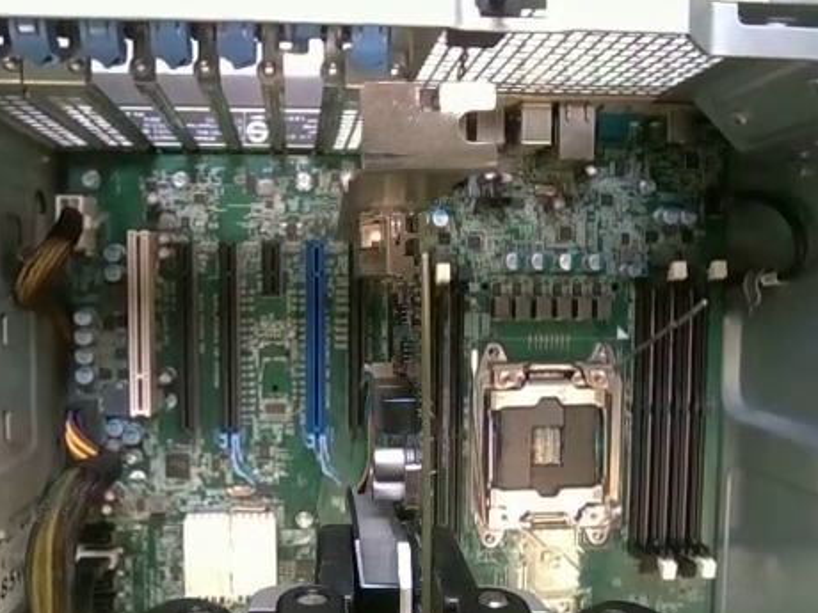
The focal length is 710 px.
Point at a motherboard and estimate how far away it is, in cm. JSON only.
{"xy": [511, 338], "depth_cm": 34.5}
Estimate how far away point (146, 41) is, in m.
0.219
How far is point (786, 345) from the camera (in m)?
0.315
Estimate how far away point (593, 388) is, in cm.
34.6
